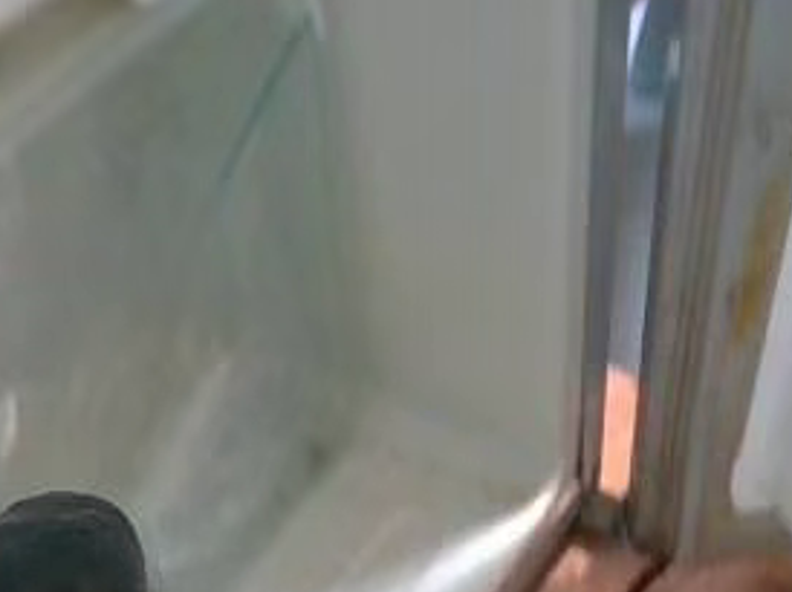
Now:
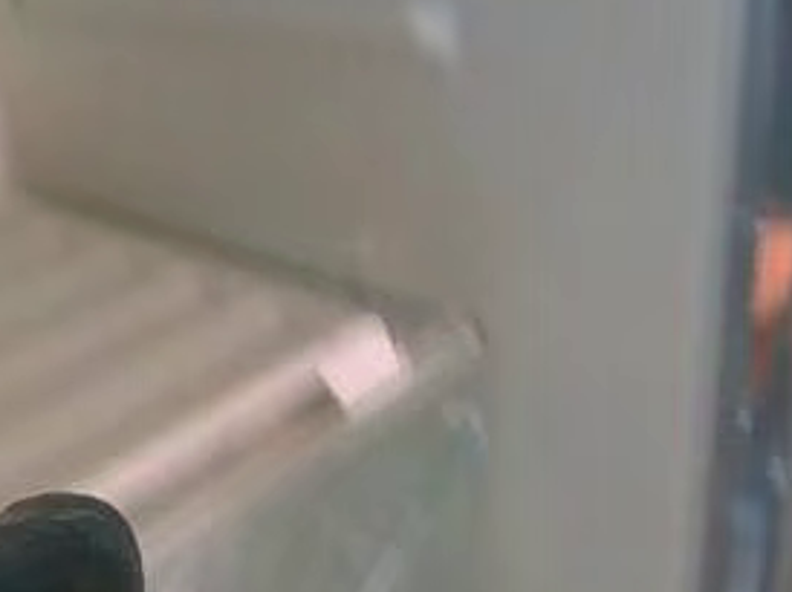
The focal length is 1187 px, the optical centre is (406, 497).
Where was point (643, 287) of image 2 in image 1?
out of view
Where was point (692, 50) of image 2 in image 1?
out of view
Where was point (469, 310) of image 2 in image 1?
out of view
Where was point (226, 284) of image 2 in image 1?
out of view
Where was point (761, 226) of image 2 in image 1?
out of view
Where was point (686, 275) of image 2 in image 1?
out of view
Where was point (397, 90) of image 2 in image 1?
out of view
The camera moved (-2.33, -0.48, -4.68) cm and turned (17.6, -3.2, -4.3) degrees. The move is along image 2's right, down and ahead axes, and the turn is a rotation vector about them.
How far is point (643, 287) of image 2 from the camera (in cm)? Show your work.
Match in image 1: out of view, so can't triangulate
Estimated depth ≈ 33.8 cm
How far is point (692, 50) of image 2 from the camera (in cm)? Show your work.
Match in image 1: out of view, so can't triangulate
Estimated depth ≈ 29.3 cm
